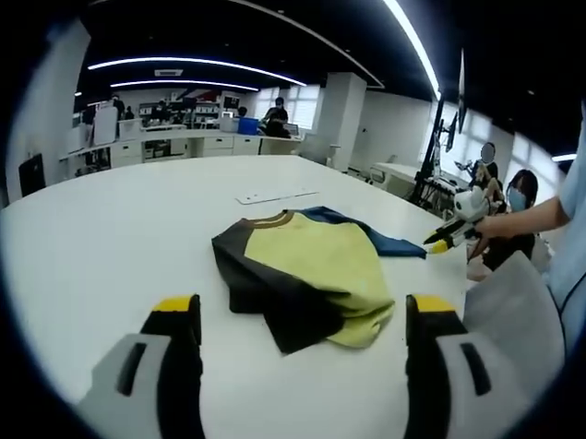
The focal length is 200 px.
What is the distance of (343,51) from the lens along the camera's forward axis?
245.3 centimetres

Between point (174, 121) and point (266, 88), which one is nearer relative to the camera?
point (174, 121)

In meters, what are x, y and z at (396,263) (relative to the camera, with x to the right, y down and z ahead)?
(0.226, 0.097, 0.376)

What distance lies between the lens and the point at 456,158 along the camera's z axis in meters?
3.113

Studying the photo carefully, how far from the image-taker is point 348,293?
22.5 centimetres

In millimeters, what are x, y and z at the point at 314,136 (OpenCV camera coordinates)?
(335, -1334, 2931)

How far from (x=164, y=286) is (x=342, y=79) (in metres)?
4.875

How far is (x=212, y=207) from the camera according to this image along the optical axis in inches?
18.36

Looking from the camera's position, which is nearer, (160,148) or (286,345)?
(286,345)

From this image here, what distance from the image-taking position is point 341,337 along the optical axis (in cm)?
20.6

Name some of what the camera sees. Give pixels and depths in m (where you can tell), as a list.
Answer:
- thin pale strip [274,195]: 0.602 m
- black sleeve [274,303]: 0.228 m
- garment [306,266]: 0.313 m
- grey-clothed person [514,312]
- white table [109,239]
- blue sleeve [389,240]: 0.441 m

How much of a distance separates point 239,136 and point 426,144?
4.242m

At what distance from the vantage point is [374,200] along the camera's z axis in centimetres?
72.8

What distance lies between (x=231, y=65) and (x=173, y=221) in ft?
17.470

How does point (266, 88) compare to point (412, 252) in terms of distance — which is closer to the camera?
point (412, 252)

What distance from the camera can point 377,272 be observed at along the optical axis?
0.323 metres

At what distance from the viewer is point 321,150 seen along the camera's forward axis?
2946 millimetres

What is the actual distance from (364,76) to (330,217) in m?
4.883
